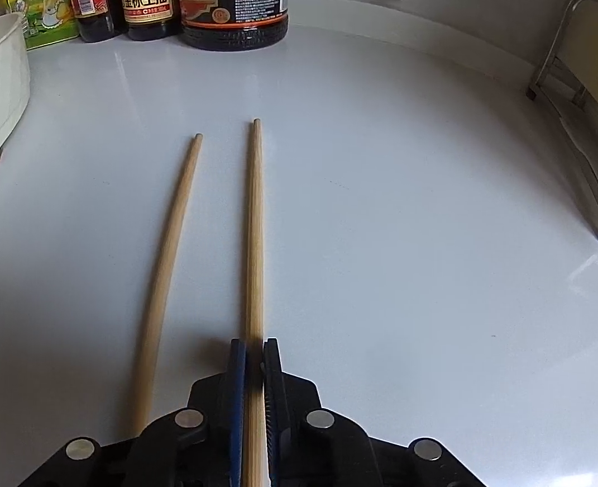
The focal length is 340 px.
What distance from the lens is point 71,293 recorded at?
0.421 feet

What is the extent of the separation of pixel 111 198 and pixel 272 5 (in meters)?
0.21

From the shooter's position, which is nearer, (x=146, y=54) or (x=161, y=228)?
(x=161, y=228)

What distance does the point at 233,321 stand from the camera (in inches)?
5.20

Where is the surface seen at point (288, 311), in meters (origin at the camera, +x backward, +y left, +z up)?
(-0.137, 0.004, -0.027)

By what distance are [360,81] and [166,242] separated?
7.86 inches

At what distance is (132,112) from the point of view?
20.5 cm

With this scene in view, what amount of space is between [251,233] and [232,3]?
20.6 cm

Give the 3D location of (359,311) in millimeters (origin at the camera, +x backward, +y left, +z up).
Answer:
(-141, -26, -28)

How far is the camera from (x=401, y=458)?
6.8 centimetres

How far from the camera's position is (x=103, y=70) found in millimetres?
244

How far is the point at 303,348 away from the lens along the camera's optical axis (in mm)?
129

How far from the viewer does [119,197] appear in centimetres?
16.2

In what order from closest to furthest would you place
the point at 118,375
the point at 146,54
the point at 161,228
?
the point at 118,375
the point at 161,228
the point at 146,54

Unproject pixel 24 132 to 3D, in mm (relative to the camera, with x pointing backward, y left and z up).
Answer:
(-192, 206, 93)

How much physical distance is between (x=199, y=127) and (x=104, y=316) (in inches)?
5.06

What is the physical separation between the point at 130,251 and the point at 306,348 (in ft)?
0.29

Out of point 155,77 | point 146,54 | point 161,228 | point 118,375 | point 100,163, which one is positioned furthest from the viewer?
point 146,54

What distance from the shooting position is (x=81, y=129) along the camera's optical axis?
0.19 metres

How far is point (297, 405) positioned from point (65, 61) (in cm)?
38.0

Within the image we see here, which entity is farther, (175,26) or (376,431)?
(175,26)

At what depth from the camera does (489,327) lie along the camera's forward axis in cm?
14.4

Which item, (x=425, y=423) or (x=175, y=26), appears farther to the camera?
(x=175, y=26)
